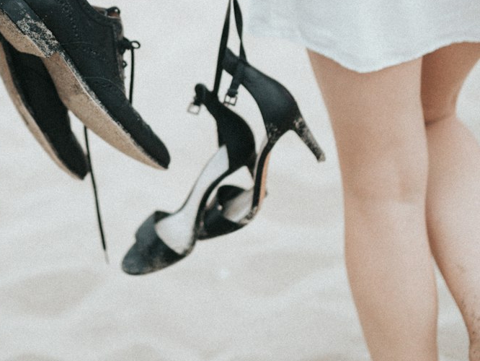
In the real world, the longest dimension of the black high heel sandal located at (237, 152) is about 0.23 meters.
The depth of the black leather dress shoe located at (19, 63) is 1.69 meters.
